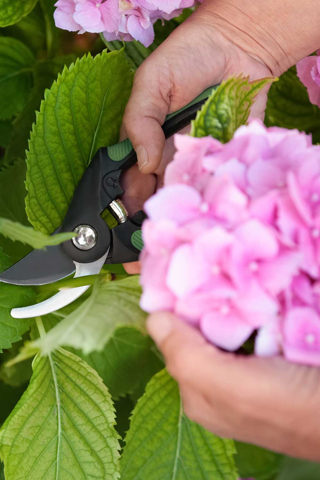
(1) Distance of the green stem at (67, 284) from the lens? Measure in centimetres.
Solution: 43.3cm.
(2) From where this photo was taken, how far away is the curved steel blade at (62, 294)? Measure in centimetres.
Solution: 44.3cm.
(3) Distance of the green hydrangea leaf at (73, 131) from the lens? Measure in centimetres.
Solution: 45.0cm.
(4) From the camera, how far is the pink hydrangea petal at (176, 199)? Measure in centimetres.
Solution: 31.0cm.
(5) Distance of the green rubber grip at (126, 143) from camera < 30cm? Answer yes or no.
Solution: No.
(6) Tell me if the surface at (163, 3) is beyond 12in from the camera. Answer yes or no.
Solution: Yes.
